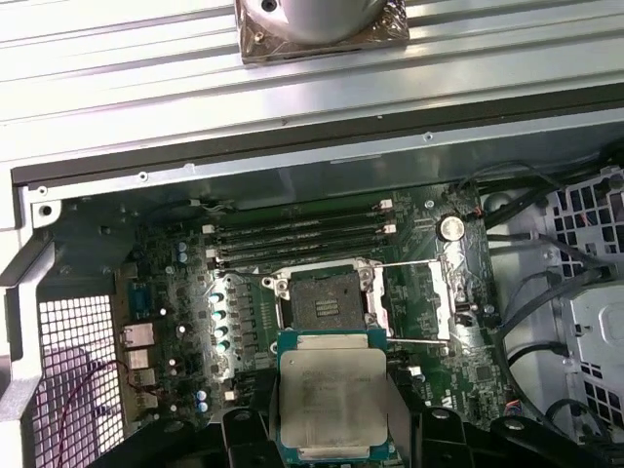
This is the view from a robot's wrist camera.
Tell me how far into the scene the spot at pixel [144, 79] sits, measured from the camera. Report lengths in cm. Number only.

37.0

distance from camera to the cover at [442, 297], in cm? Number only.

32.4

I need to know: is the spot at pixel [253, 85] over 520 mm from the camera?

No.

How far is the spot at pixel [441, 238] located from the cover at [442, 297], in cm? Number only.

5.0

